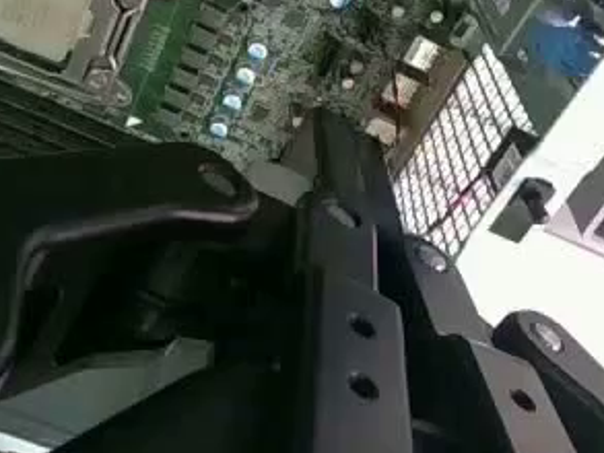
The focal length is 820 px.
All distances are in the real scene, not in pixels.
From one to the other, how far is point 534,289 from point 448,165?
176 mm

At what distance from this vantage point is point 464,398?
97 mm

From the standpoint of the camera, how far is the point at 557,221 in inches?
16.34

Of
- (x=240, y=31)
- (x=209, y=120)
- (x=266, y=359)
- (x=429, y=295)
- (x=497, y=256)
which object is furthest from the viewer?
(x=209, y=120)

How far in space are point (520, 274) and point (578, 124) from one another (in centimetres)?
24.6

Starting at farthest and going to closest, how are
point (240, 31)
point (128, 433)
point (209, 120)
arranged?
point (209, 120) > point (240, 31) > point (128, 433)

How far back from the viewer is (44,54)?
343 mm

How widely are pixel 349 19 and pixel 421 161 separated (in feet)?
0.230

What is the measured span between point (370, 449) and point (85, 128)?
0.320 m

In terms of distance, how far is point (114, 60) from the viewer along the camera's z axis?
1.145 ft

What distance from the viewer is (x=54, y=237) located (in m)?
0.087

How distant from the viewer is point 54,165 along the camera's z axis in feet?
0.319

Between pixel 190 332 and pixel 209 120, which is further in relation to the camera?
pixel 209 120

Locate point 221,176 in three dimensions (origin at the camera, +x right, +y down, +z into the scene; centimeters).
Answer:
(-1.1, -0.7, 11.4)

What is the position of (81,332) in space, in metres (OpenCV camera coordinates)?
(-0.028, 0.014, 0.104)

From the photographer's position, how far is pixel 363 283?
0.108 metres

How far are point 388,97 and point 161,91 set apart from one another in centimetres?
10.1

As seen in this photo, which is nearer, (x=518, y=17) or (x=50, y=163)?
(x=50, y=163)

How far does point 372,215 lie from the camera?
0.133m

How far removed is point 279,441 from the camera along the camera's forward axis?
0.079 metres

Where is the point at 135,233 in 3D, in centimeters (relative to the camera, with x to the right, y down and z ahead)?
(-2.0, 0.1, 9.8)

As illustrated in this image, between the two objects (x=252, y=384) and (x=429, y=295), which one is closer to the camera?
(x=252, y=384)

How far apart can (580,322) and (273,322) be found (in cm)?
38.7
